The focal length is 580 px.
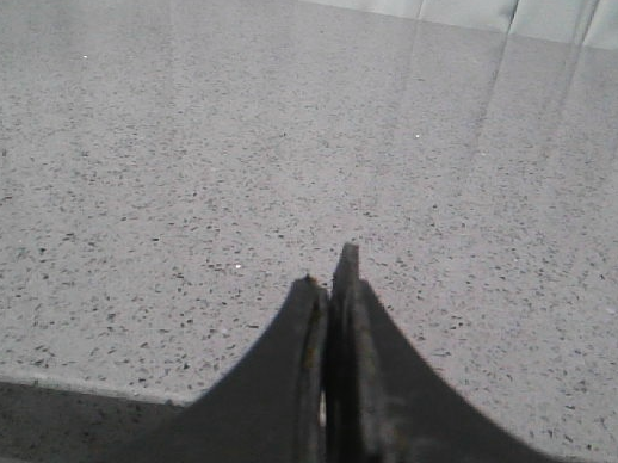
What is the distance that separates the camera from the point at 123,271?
0.769 ft

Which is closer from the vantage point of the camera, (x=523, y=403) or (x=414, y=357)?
(x=414, y=357)

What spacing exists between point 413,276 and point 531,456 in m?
0.19

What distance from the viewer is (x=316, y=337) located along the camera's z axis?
10.3cm

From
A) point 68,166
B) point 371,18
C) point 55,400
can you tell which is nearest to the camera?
point 55,400

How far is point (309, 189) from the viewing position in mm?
309

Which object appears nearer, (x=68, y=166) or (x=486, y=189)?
(x=68, y=166)

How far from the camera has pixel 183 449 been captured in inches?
2.48

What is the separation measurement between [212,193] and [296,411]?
22.8 centimetres

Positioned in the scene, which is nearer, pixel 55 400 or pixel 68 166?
pixel 55 400

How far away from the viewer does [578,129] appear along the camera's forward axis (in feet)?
1.45

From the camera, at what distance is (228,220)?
27.4 centimetres

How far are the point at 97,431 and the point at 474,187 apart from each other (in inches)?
9.12

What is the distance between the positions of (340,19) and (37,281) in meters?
0.53

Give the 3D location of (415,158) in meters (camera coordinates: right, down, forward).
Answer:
(0.066, -0.046, 0.359)

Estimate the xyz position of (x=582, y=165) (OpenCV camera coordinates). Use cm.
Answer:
(18.2, -4.4, 38.1)

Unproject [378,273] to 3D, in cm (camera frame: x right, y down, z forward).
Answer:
(3.0, 1.8, 25.2)

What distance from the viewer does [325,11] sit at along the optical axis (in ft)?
2.26

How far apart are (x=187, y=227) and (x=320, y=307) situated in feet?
0.54

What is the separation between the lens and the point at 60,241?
0.807 ft

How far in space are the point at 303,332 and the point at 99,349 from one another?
12.6 cm

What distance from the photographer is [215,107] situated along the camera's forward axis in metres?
0.39

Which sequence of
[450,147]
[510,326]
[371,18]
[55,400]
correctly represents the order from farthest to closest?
[371,18]
[450,147]
[510,326]
[55,400]
